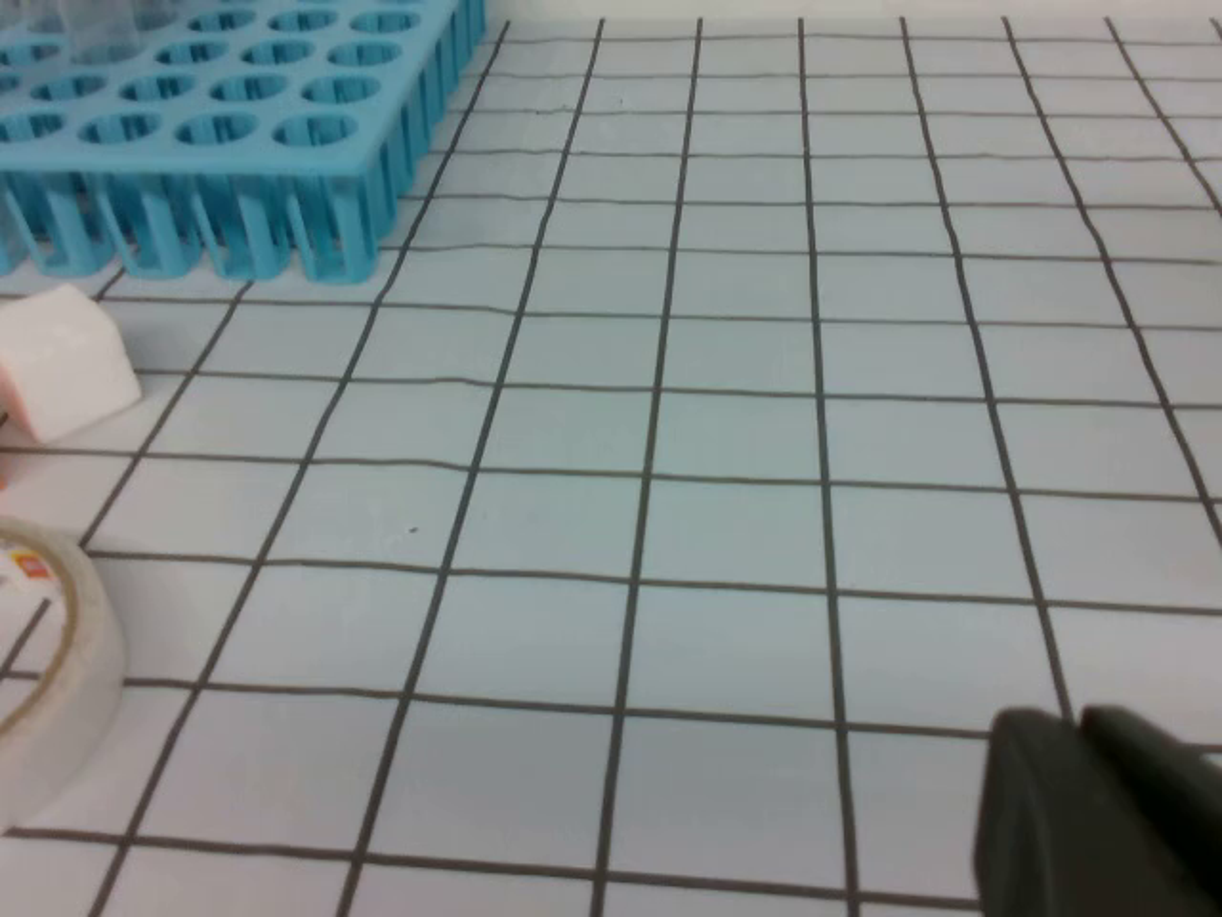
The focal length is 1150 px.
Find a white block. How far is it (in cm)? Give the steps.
Pixel: (58, 352)
Edge pixels: (35, 295), (84, 426)
Span in the image = sqrt((84 - 35)**2 + (426 - 295)**2) = 140 px
Real span ~ 4.2 cm
Distance from the camera = focal length * real span / span in the image = 1150 * 4.2 / 140 = 34.5 cm
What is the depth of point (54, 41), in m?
0.447
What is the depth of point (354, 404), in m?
0.356
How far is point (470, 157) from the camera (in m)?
0.480
